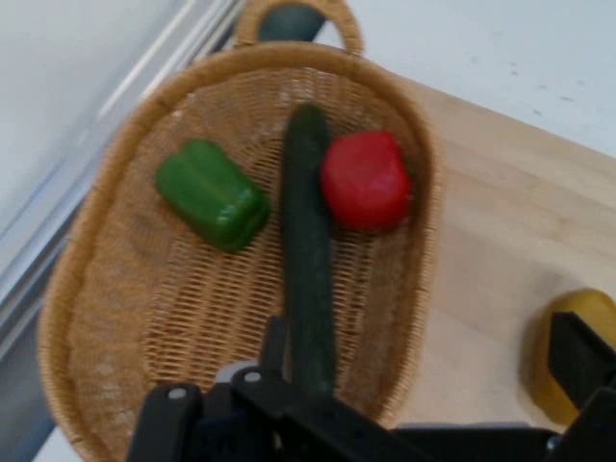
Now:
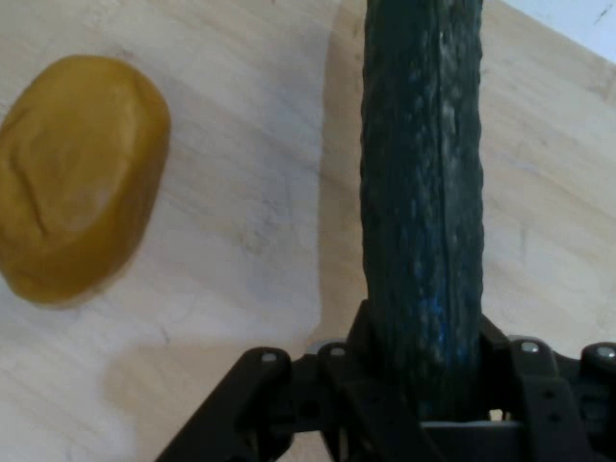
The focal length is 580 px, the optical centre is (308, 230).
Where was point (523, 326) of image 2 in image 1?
out of view
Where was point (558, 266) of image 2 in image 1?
out of view
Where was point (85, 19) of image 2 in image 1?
[535, 255]
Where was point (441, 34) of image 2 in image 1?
out of view
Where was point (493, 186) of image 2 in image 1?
out of view
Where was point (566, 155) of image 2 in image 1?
out of view
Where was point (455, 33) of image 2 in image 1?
out of view
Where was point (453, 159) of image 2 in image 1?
out of view
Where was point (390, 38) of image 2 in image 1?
out of view
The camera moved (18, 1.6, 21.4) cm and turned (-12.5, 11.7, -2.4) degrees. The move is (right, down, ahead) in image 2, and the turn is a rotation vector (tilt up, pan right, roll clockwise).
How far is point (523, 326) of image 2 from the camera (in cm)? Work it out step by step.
In image 1: out of view, so can't triangulate
Depth ≈ 23.1 cm
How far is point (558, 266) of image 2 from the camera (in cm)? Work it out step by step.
In image 1: out of view, so can't triangulate
Depth ≈ 23.8 cm
